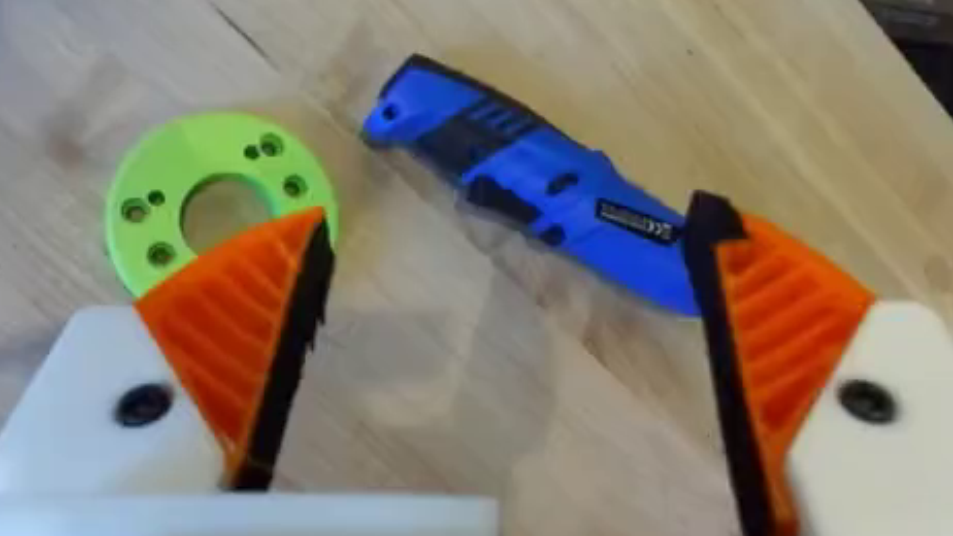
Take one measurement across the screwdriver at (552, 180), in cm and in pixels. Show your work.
True span ~ 4.8 cm
Opposite edges: (521, 232), (576, 142)
Apparent span = sqrt((576 - 521)**2 + (232 - 142)**2) = 105 px
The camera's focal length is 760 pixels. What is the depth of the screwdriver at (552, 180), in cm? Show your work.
Distance = focal length * true span / apparent span = 760 * 4.8 / 105 = 34.7 cm
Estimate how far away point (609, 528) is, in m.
0.370
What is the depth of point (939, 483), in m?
0.101
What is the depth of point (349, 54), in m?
0.351
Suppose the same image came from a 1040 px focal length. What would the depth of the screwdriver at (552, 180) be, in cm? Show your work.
Distance = focal length * true span / apparent span = 1040 * 4.8 / 105 = 47.5 cm
